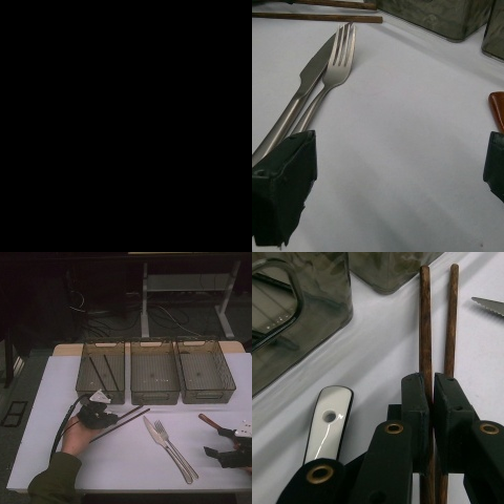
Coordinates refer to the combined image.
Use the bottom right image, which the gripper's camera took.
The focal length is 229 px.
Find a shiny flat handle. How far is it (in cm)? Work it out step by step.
Pixel: (327, 424)
Endpoints: (312, 422), (343, 430)
Size in the image = √((343 − 312)² + (430 − 422)²) = 32 px
Real size ≈ 1.5 cm
Depth = focal length × real size / size in the image = 229 × 1.5 / 32 = 10.7 cm
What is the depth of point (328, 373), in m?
0.130
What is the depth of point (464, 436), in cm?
7.4
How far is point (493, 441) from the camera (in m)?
0.063
